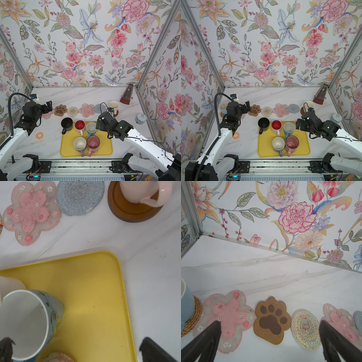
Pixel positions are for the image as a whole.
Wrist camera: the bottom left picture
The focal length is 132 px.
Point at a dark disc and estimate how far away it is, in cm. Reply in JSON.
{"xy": [122, 210], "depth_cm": 25.3}
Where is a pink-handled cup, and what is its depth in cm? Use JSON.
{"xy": [142, 181], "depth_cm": 18.3}
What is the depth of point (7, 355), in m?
0.090
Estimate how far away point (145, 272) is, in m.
0.238
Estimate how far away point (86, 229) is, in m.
0.275
